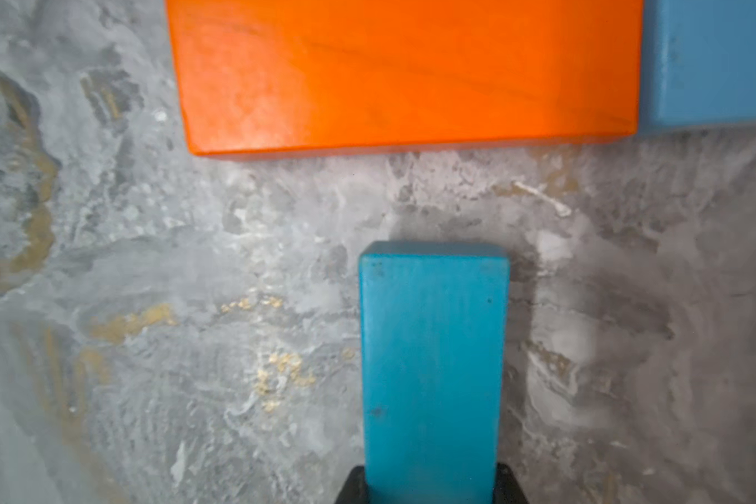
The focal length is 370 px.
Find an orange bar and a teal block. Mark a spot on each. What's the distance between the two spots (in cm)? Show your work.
Orange bar: at (495, 54), depth ≈ 7.0 cm
Teal block: at (432, 288), depth ≈ 7.3 cm
Difference across the image ≈ 4.3 cm
Depth difference = 7.3 − 7.0 = 0.3 cm
Straight-line distance = √(difference across the image² + depth difference²) = √(4.3² + 0.3²) = 4.3 cm
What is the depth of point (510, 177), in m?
0.088
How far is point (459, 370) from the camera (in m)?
0.076
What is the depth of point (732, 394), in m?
0.097
